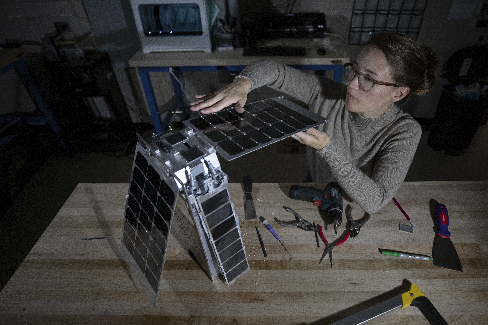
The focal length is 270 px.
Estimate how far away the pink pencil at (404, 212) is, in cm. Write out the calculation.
Edge pixels: (392, 198), (415, 227)
Real size across the line of sight ≈ 14.5 cm
Apparent size = √((415 − 392)² + (227 − 198)²) = 37 px
Distance = focal length × real size / apparent size = 270 × 14.5 / 37 = 105.8 cm
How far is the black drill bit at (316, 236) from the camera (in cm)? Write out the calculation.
Edge pixels: (314, 221), (319, 248)
Real size across the line of sight ≈ 9.7 cm
Apparent size = √((319 − 314)² + (248 − 221)²) = 27 px
Distance = focal length × real size / apparent size = 270 × 9.7 / 27 = 97.0 cm
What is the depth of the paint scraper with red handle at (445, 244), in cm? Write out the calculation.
Edge pixels: (438, 203), (455, 270)
Real size across the line of sight ≈ 23.7 cm
Apparent size = √((455 − 438)² + (270 − 203)²) = 69 px
Distance = focal length × real size / apparent size = 270 × 23.7 / 69 = 92.7 cm
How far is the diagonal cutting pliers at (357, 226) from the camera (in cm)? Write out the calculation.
Edge pixels: (351, 206), (351, 237)
Real size across the line of sight ≈ 11.6 cm
Apparent size = 237 − 206 = 31 px
Distance = focal length × real size / apparent size = 270 × 11.6 / 31 = 101.0 cm
